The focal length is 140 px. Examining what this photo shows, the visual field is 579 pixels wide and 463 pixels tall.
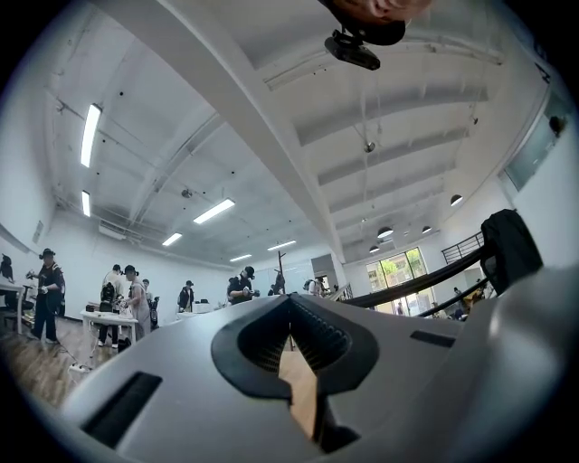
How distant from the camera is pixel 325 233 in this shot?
94.15 inches

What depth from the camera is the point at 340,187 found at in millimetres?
3428

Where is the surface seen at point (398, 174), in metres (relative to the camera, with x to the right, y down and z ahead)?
(3.091, -1.560, 3.050)

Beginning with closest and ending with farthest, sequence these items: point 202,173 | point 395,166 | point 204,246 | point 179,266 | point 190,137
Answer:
point 190,137 < point 202,173 < point 395,166 < point 179,266 < point 204,246

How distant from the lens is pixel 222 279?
5098mm

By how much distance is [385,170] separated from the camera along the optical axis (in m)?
2.920

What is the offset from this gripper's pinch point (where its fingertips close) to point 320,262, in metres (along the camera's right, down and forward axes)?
(1.208, 1.188, 4.827)

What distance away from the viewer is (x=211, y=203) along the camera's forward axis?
2846 millimetres

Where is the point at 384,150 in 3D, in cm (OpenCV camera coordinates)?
(213.2, -174.7, 238.3)

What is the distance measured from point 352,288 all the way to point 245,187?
19.237ft

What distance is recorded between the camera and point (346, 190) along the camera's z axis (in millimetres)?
3559

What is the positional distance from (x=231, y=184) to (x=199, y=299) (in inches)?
173.11

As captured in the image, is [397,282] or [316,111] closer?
[316,111]

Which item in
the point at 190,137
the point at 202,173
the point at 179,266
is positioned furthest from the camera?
the point at 179,266

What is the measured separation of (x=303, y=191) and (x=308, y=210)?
1.187 ft

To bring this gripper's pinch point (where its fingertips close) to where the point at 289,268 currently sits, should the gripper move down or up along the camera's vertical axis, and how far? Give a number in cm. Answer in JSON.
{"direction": "down", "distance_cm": 142.0}

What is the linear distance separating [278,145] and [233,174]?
1.940 m

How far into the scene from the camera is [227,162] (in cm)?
210.5

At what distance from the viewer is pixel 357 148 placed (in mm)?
2366

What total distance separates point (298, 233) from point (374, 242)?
11.702ft

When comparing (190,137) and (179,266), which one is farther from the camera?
(179,266)

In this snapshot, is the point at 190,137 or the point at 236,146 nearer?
the point at 190,137

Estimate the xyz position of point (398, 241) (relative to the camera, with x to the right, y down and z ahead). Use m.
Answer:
(4.941, 0.553, 5.122)

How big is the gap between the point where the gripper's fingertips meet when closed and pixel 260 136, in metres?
0.859

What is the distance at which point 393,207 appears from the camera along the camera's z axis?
14.342ft

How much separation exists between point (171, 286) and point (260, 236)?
11.784 ft

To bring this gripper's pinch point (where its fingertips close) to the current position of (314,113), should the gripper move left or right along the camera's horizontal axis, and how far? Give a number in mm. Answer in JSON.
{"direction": "right", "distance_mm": 378}
